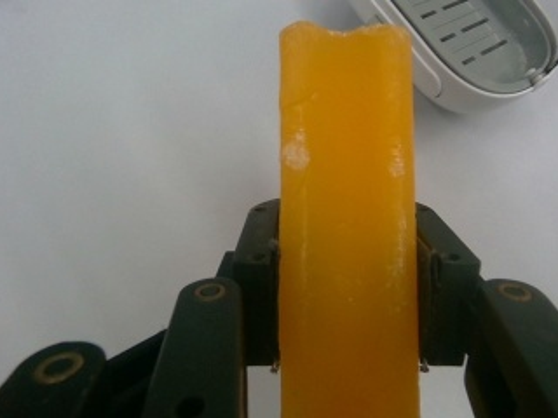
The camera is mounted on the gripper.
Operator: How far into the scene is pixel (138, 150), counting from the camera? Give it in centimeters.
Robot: Pixel (138, 150) lies at roughly 22 cm from the camera.
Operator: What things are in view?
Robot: an orange bar, a slotted container, gripper fingers, a white surface
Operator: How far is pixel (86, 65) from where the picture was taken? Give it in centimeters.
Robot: The estimated depth of pixel (86, 65) from the camera is 23 cm.
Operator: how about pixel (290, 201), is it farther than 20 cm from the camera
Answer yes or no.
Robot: no
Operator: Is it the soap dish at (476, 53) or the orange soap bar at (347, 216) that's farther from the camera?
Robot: Seen from the camera, of the soap dish at (476, 53) and the orange soap bar at (347, 216) the further one is the soap dish.
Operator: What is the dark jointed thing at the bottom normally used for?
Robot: gripping and holding objects
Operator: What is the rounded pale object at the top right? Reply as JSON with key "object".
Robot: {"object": "white container with a grey slotted top"}
